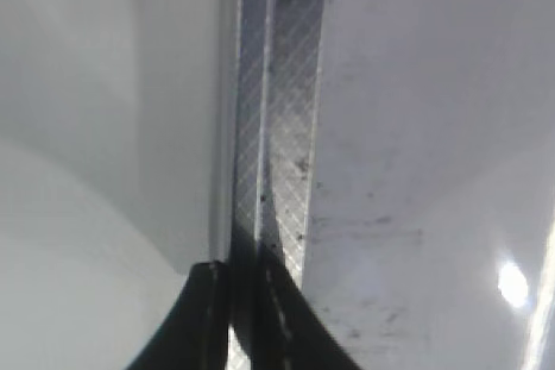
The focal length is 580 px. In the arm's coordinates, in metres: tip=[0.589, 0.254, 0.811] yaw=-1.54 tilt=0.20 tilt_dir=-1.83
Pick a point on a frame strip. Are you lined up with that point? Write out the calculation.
Frame strip: at (282, 64)
Spot straight below the gripper: (232, 284)
Error right in the image: about 0.009 m
Error up in the image: about 0.048 m
Image right, in the arm's axes = (cos(yaw), sin(yaw)) = (cos(-1.54), sin(-1.54)) = (0.031, -1.000)
Image up, in the arm's axes = (-sin(yaw), cos(yaw)) = (1.000, 0.031)
Move = error right * image right + error up * image up = 0.009 * (0.031, -1.000) + 0.048 * (1.000, 0.031) = (0.048, -0.008) m
New position = tip + move = (0.589, 0.254) + (0.048, -0.008) = (0.637, 0.246) m
Length of the move = sqrt(0.048^2 + (-0.008)^2) = 0.049 m
Lined up (within 0.02 m)? 0.049 >= 0.02, so no
